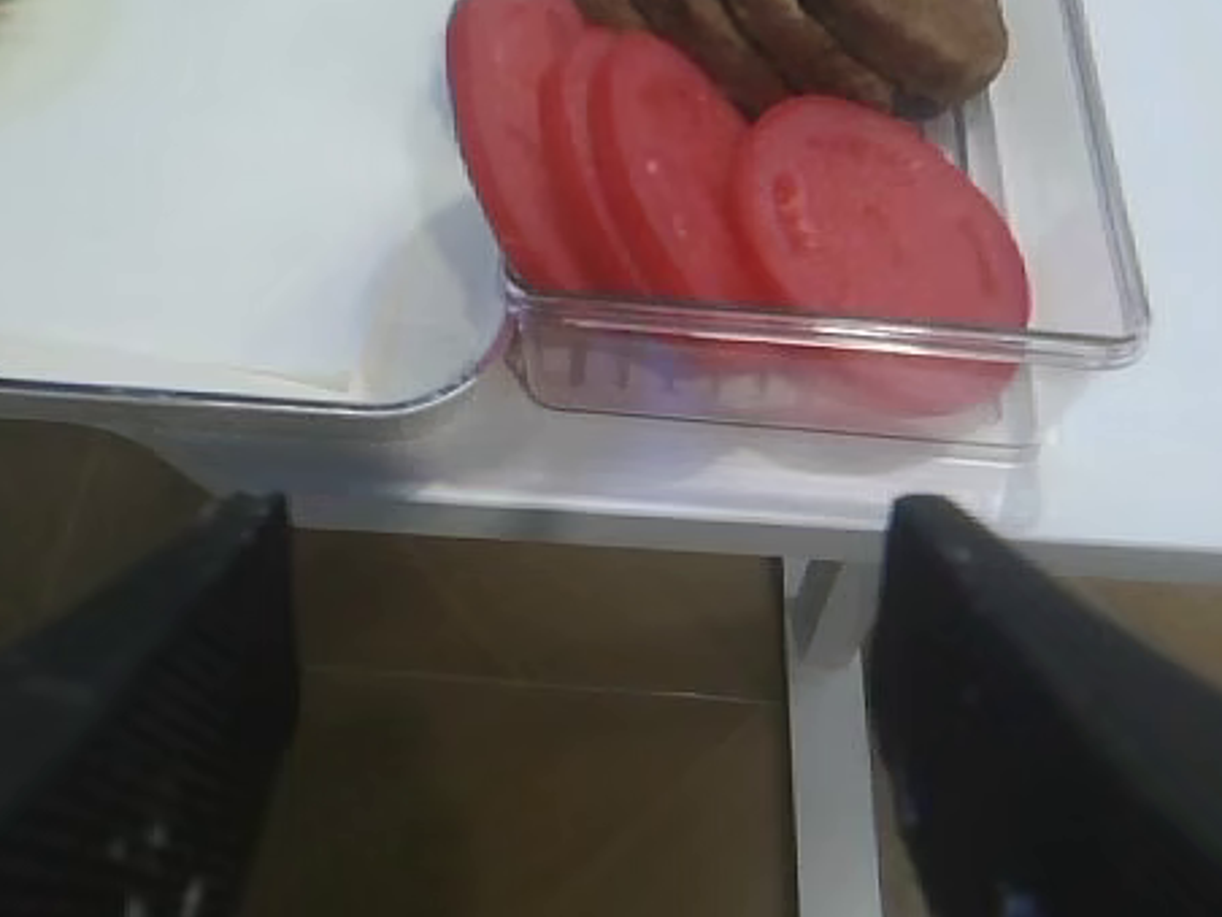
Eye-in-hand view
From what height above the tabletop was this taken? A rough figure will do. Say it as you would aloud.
twenty-seven centimetres
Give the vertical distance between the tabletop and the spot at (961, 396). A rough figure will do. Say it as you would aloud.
two centimetres
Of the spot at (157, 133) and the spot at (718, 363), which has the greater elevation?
the spot at (718, 363)
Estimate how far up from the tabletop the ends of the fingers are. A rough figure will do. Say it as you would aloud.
fifteen centimetres
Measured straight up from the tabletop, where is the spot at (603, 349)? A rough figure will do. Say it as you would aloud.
three centimetres
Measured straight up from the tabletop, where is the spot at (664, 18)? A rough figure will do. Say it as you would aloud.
five centimetres
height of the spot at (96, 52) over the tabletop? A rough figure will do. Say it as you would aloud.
zero centimetres
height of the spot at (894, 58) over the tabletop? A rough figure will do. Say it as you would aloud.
four centimetres
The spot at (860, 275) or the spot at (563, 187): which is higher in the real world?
the spot at (563, 187)
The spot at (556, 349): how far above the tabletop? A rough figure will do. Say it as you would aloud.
three centimetres
